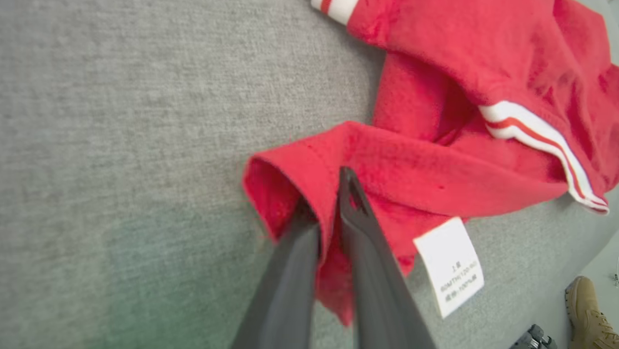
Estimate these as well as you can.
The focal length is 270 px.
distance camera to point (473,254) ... 11.1 centimeters
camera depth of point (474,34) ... 9.5 centimeters
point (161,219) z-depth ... 8.2 centimeters
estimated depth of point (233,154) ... 9.1 centimeters
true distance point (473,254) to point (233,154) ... 10.4 centimeters
